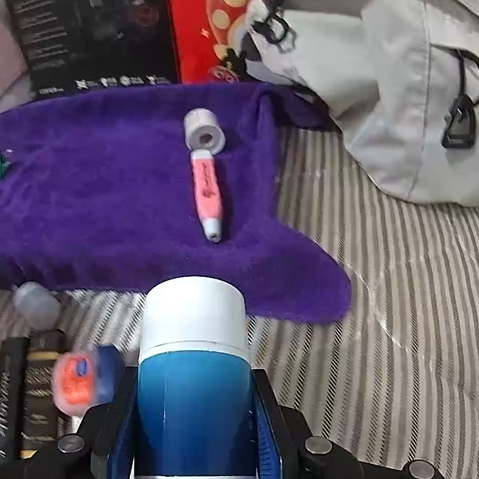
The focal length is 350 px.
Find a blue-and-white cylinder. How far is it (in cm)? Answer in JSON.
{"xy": [193, 395], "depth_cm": 9.0}
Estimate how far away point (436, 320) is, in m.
0.172
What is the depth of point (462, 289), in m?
0.182
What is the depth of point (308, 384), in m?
0.163
